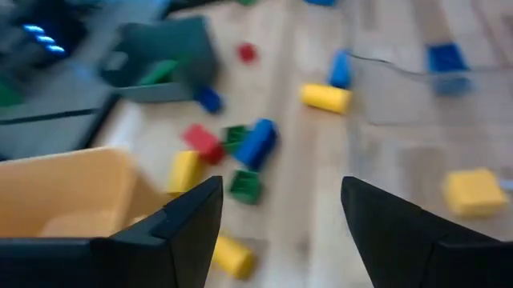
Prompt: In this photo, which edge of the green square block at 246,186 faces toward the small yellow block at 476,198: right or left?
Response: right

Prompt: If the small yellow block at 476,198 and the yellow cylinder at 325,97 were slid sideways until both sat on one line of sight from the camera, which would block the view of the other, the yellow cylinder at 325,97 or the small yellow block at 476,198?
Response: the small yellow block

Prompt: If something struck the small yellow block at 476,198 on its right as seen in the photo, would the small yellow block at 476,198 move toward the edge or the middle of the frame?
Response: the middle

Prompt: Suppose a bug flipped the camera feed horizontally. Would the yellow cylinder at 325,97 then show up to the left or right of the green square block at 246,186?
Response: left

Prompt: To make 'the red block at 203,142 is ___ the camera than the small yellow block at 476,198' true, which would you put in the blank, closer to or farther from?
Response: farther from

